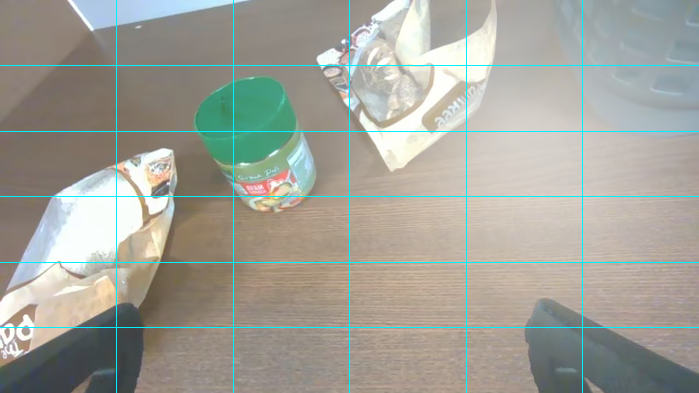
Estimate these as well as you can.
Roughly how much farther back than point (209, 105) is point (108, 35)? 35.5 cm
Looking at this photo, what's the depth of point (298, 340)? 22.0 cm
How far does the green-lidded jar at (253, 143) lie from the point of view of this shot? 22.7 cm
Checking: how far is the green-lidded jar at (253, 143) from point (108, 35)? 56.8 cm
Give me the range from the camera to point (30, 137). 44.1 cm
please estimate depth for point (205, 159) 34.4 cm
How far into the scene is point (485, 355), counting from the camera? 19.5 cm
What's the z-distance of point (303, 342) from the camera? 21.9 cm
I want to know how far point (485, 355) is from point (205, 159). 29.0 cm
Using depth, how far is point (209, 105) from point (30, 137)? 36.1 cm
